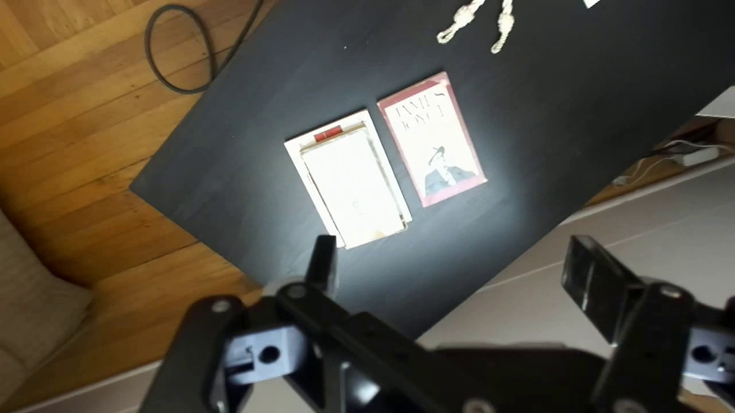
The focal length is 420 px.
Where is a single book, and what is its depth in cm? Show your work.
Pixel: (430, 138)
Edges: (411, 87), (457, 194)
Apparent span = √((457 − 411)² + (194 − 87)²) = 116 px
Actual span ≈ 18.4 cm
Distance = focal length × actual span / apparent span = 420 × 18.4 / 116 = 66.6 cm
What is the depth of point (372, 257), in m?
0.720
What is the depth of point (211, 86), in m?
0.607
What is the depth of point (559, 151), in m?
0.655
